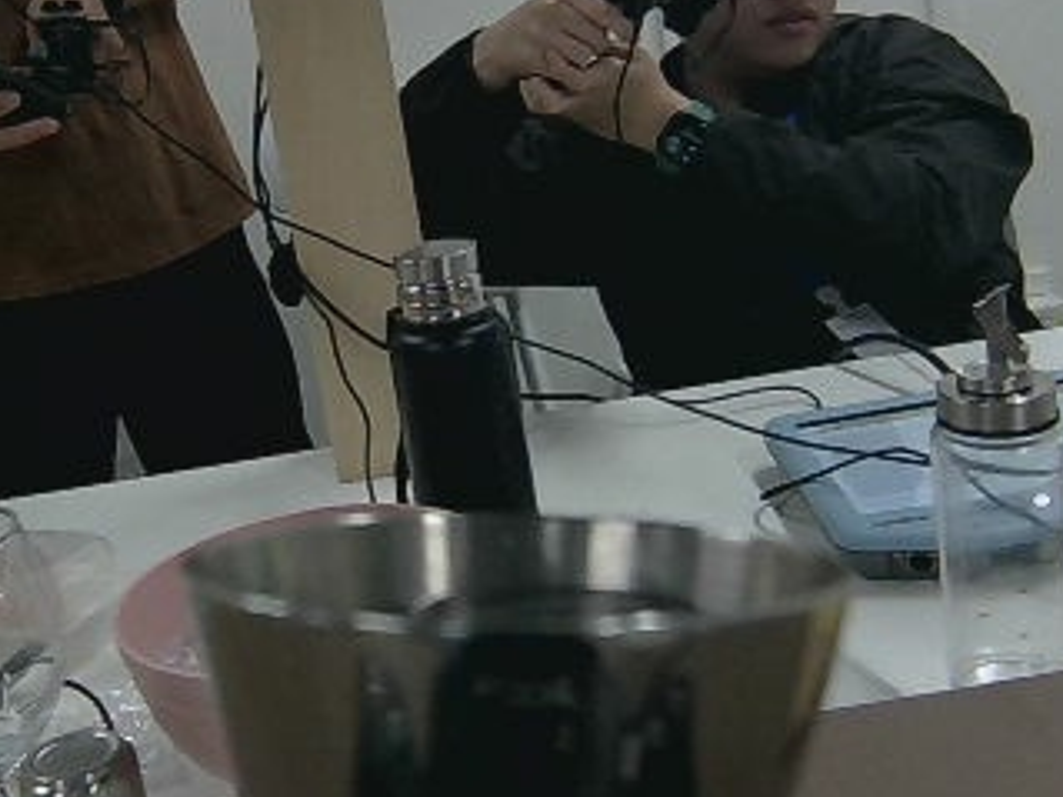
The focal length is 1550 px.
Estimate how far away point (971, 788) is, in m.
0.506
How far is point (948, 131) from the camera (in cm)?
138.5
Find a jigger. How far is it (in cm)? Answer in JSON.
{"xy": [518, 731], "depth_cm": 18.5}
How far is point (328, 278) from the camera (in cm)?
113.9
